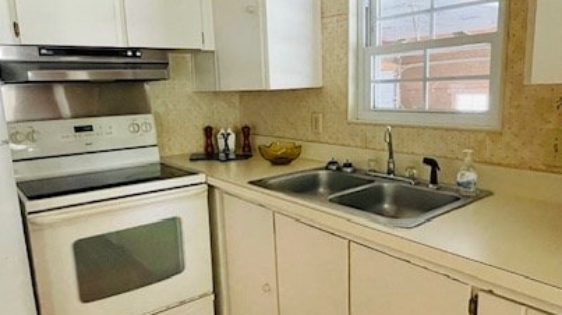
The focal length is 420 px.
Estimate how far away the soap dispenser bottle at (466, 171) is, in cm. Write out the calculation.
Opposite edges: (467, 148), (467, 194)
Actual span ≈ 17.2 cm
Span in pixels = 194 - 148 = 46 px
Distance = focal length * actual span / span in pixels = 420 * 17.2 / 46 = 157.0 cm
